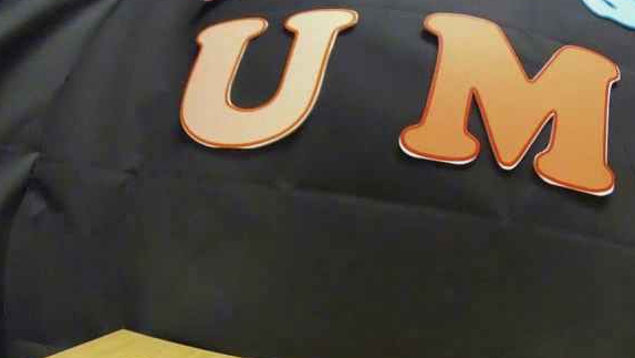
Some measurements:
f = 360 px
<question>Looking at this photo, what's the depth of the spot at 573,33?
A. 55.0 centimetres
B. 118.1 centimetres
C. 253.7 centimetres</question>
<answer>A</answer>
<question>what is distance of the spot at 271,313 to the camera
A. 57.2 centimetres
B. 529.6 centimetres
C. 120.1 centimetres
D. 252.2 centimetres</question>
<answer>A</answer>
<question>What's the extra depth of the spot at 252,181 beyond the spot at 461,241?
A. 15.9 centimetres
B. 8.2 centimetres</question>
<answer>B</answer>
